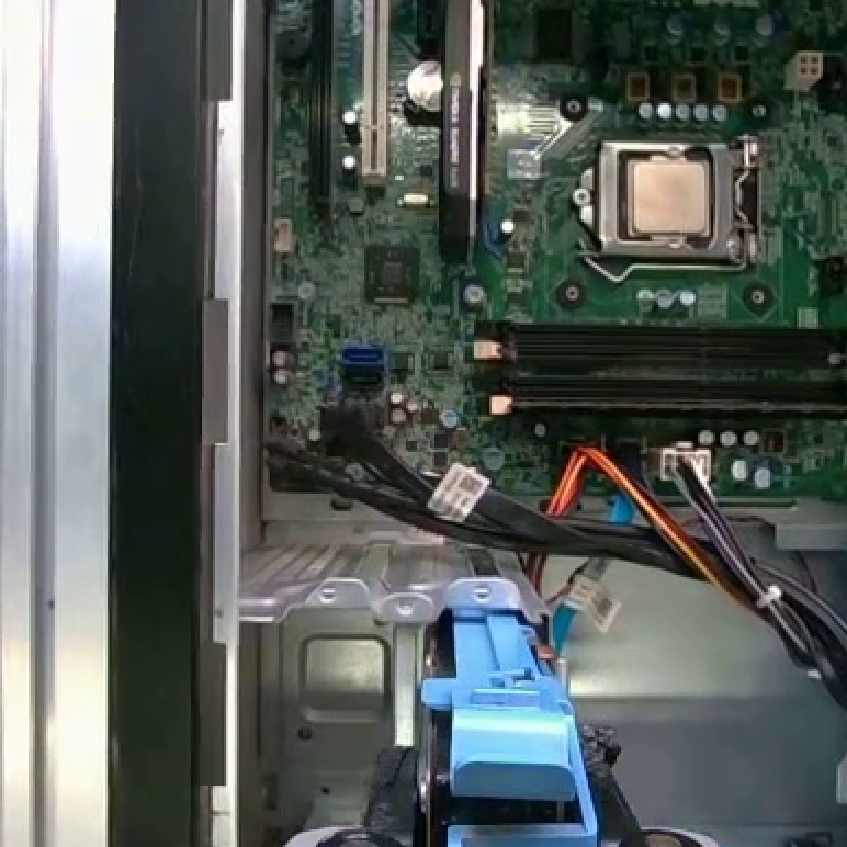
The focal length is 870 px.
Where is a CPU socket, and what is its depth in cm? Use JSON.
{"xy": [663, 205], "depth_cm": 34.4}
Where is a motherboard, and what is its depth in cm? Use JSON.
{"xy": [576, 137], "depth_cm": 34.7}
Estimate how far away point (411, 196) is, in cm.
34.3
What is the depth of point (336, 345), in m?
0.34
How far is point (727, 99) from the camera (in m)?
0.34
